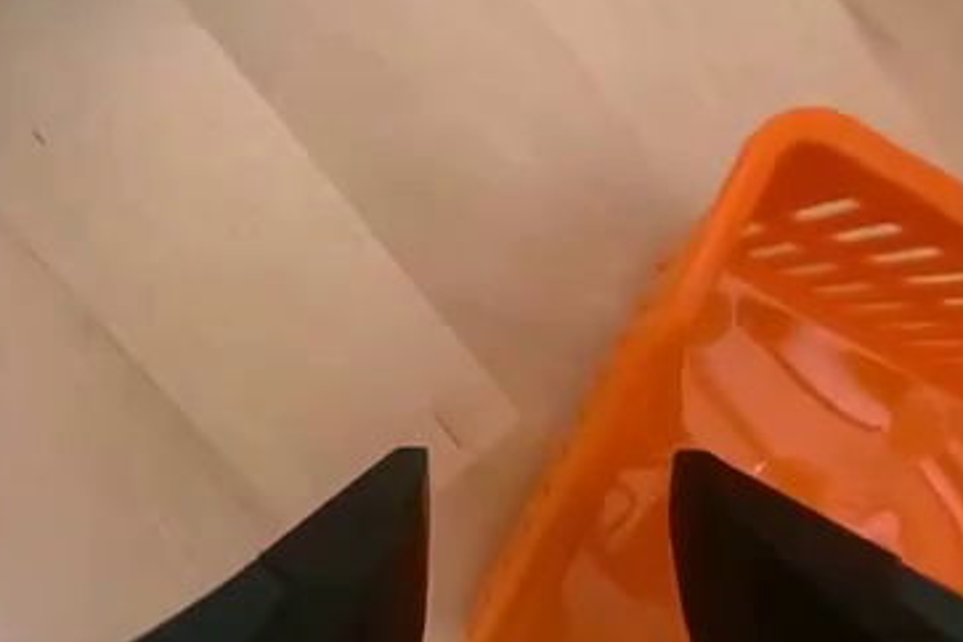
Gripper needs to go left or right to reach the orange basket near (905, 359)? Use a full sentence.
In the photo, the orange basket near (905, 359) is found to the right of the gripper.

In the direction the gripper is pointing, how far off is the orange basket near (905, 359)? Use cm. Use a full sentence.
In the pointing direction, the distance still to close between the jaws and the orange basket near (905, 359) is 5.3 centimetres.

